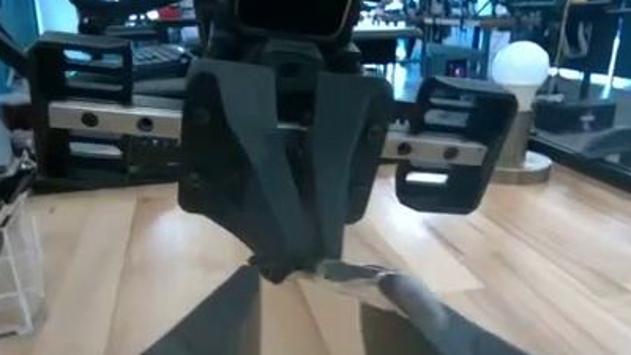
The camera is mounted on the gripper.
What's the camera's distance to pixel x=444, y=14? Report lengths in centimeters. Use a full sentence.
Along the camera's viewing axis, pixel x=444, y=14 is 488.5 cm out.
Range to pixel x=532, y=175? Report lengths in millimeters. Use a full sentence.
The distance between the lens and pixel x=532, y=175 is 605 mm.
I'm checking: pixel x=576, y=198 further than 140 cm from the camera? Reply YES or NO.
NO
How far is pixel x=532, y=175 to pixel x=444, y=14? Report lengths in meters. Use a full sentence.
As the crow flies, pixel x=532, y=175 to pixel x=444, y=14 is 4.620 m.
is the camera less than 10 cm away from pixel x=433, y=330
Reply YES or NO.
YES
